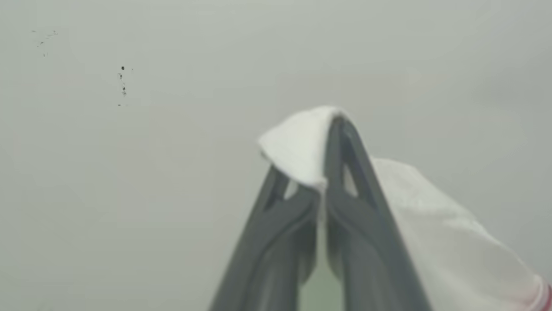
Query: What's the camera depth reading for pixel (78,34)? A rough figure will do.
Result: 23 inches
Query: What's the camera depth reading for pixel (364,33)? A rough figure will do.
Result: 27 inches
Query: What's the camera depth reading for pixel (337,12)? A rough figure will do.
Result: 27 inches
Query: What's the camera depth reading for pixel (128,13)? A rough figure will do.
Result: 24 inches
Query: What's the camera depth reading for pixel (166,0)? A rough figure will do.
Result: 24 inches
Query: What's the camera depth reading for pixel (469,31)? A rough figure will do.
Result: 29 inches
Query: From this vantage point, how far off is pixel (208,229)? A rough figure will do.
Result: 26 inches
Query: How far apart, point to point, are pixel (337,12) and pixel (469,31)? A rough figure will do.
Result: 9 inches
